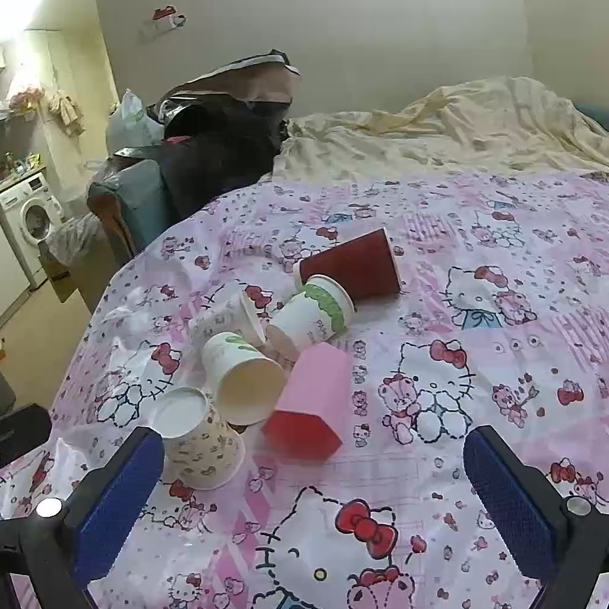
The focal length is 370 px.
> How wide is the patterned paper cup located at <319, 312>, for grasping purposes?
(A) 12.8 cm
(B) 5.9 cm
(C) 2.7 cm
B
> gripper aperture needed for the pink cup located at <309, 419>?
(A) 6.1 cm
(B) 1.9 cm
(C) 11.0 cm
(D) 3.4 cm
A
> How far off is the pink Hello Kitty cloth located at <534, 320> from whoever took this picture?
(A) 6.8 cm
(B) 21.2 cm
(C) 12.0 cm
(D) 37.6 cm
D
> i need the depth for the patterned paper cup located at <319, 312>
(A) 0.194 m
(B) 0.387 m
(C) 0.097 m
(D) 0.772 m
B
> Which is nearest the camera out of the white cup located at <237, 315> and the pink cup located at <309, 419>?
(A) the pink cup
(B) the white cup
A
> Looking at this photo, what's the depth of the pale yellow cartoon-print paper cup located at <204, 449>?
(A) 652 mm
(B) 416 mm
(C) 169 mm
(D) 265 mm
D
